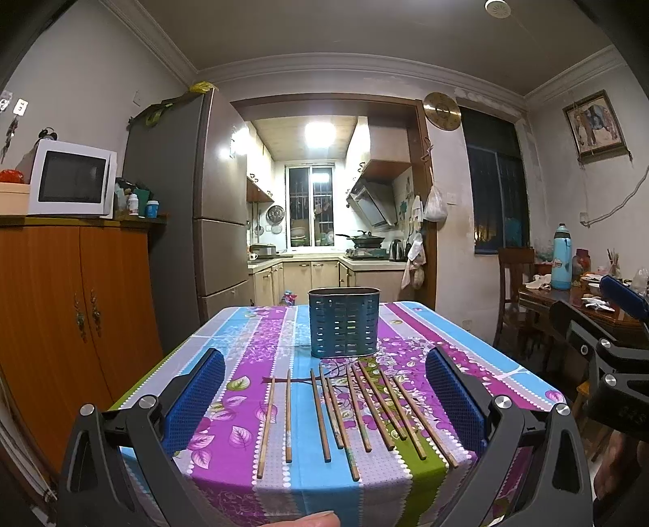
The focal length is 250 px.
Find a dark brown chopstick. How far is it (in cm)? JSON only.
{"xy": [390, 390], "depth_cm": 37.3}
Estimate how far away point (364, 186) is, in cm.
247.4
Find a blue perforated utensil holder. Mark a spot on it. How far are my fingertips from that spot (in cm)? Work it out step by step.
Where the fingertips would meet: pixel (322, 341), depth ≈ 13.1 cm
Blue perforated utensil holder: pixel (343, 315), depth ≈ 50.1 cm
Forward = object depth - fingertip depth = 50.1 - 13.1 = 37.0 cm
Right of the fingertips ≈ 4.1 cm
Down from the fingertips ≈ 4.6 cm
Total distance = √(forward² + right² + down²) = √(37.0² + 4.1² + 4.6²) = 37.5 cm
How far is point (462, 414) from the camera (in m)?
0.072
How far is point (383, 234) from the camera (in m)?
2.932
